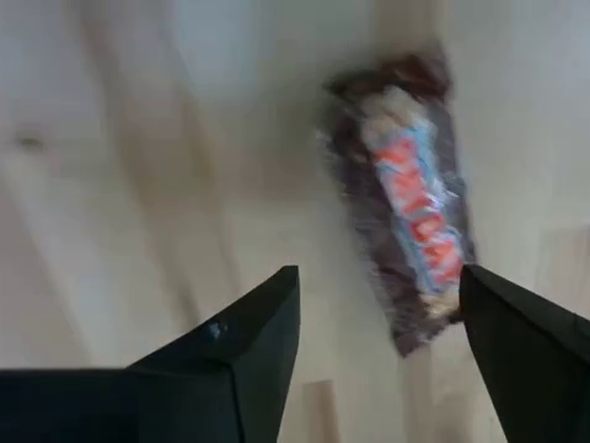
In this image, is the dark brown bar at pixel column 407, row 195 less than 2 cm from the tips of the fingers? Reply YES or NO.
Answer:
NO
